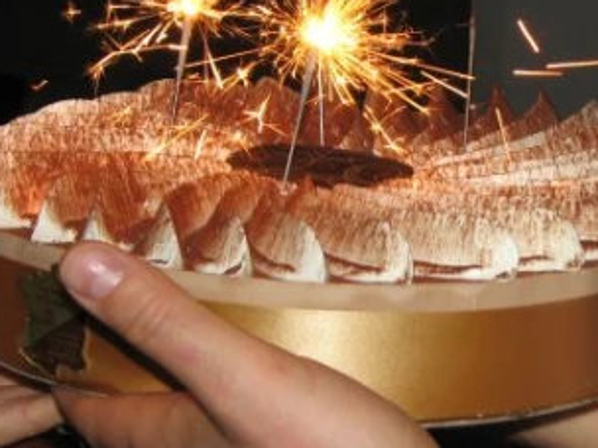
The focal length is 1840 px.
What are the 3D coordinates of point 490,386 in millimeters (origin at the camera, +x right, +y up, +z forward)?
(86, -73, 824)

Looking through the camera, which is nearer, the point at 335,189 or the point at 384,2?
the point at 335,189

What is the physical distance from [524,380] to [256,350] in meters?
0.14

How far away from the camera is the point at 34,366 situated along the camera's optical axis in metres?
0.85

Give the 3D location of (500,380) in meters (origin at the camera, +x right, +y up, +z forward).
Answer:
(0.09, -0.07, 0.83)

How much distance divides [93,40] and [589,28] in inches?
37.8

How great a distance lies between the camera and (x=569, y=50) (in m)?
3.58

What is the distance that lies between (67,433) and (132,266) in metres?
0.18

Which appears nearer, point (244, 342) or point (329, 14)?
point (244, 342)

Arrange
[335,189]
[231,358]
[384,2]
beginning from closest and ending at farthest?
1. [231,358]
2. [335,189]
3. [384,2]

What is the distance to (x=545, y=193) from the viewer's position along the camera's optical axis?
93cm

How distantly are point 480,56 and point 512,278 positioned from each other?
9.38 feet

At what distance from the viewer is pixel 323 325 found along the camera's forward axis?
2.63 feet

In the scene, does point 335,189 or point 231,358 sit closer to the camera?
point 231,358

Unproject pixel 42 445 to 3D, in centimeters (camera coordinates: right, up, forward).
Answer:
(-34, -29, 245)

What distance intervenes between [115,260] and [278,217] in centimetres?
9

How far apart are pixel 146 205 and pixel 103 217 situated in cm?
3

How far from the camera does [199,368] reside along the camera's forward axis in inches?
29.8

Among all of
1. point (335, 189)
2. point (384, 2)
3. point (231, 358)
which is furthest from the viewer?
point (384, 2)

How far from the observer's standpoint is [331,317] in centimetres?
80

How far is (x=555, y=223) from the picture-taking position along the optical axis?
86 centimetres

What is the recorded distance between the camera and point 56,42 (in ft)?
11.5

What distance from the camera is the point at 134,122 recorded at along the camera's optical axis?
1038mm
